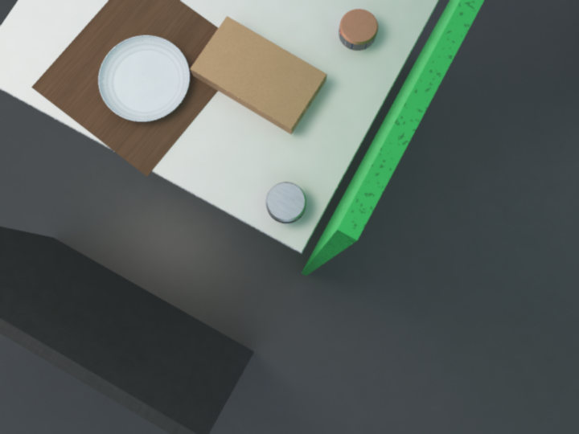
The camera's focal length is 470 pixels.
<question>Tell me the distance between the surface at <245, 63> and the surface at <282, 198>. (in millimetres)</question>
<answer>approx. 305 millimeters</answer>
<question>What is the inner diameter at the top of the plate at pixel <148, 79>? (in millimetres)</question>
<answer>approx. 196 millimeters</answer>
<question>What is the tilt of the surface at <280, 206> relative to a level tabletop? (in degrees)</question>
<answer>approx. 0 deg</answer>
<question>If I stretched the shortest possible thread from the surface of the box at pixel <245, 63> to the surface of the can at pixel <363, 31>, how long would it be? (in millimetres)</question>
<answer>approx. 92 millimeters</answer>
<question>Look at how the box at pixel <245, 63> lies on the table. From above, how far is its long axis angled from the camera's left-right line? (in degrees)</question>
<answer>approx. 32 deg</answer>
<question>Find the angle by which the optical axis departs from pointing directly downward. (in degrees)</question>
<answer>approx. 9 deg</answer>
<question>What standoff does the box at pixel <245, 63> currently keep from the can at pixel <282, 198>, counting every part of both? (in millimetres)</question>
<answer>approx. 112 millimeters</answer>
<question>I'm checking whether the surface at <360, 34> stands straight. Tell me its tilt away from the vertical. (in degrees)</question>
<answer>approx. 90 deg</answer>
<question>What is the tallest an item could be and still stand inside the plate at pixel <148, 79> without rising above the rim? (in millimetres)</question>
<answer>approx. 15 millimeters</answer>
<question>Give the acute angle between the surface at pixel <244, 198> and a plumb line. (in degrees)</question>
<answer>approx. 90 deg</answer>
